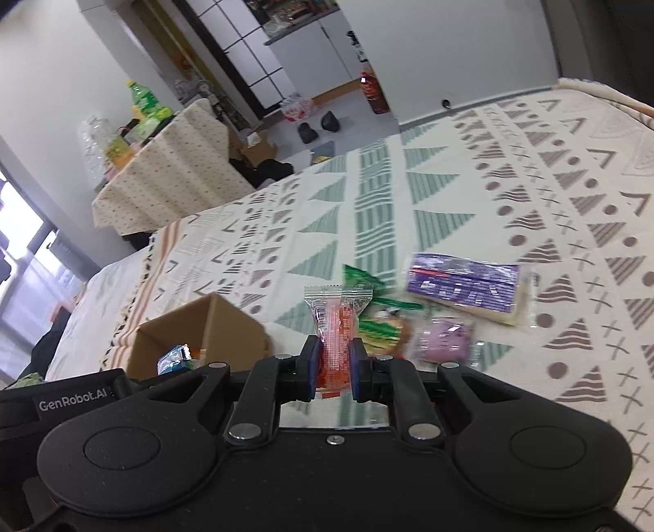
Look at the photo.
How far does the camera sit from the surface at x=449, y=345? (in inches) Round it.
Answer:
Approx. 9 inches.
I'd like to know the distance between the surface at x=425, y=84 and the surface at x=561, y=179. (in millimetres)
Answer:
Approx. 1271 millimetres.
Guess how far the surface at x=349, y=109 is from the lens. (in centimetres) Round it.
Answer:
Approx. 203 centimetres.
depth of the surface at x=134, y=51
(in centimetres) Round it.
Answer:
Approx. 119 centimetres.
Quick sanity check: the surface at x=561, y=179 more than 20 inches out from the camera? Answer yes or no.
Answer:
No.
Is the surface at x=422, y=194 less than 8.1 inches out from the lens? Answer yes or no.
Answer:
No.
